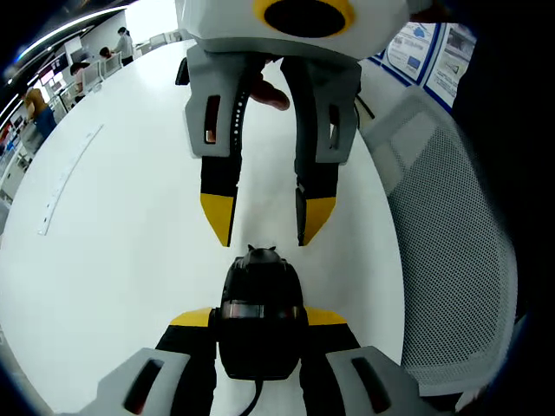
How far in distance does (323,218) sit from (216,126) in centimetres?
8.9

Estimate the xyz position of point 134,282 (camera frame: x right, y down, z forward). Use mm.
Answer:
(-139, 66, 149)

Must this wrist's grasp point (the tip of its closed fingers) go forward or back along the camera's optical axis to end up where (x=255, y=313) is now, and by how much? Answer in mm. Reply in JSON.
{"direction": "back", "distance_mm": 39}

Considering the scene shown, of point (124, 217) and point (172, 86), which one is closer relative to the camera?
point (124, 217)

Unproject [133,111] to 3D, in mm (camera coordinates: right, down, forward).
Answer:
(-309, -252, 289)

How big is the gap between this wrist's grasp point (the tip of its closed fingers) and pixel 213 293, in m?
0.067

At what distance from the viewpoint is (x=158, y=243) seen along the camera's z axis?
0.171 meters

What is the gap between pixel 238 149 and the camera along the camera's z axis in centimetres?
9.4

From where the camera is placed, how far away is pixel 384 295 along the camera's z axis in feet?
0.537

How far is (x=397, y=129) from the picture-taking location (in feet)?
0.778

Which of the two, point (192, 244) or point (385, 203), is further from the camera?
point (385, 203)

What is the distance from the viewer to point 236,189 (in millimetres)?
108

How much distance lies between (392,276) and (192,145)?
0.768ft

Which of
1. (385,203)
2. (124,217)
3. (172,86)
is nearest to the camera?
(124,217)

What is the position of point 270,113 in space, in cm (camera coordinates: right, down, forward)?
(0.7, -18.5, 28.2)

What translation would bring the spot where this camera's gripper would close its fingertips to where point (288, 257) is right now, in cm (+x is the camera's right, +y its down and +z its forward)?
(1.8, -2.1, 6.1)

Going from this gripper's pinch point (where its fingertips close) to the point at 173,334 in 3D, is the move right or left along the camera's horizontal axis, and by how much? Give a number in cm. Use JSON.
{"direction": "left", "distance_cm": 4.7}

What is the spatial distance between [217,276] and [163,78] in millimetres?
607

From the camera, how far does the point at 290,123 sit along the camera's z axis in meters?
0.272

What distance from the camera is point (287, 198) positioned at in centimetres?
20.6

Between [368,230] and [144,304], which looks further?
[368,230]

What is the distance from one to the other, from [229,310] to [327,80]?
12.4 cm

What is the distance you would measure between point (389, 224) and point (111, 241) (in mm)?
355

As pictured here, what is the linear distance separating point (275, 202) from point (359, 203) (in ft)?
0.359

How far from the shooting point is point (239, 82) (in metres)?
0.071

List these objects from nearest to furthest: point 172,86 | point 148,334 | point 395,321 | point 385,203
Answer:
point 148,334 < point 395,321 < point 385,203 < point 172,86

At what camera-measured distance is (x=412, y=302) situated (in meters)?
0.171
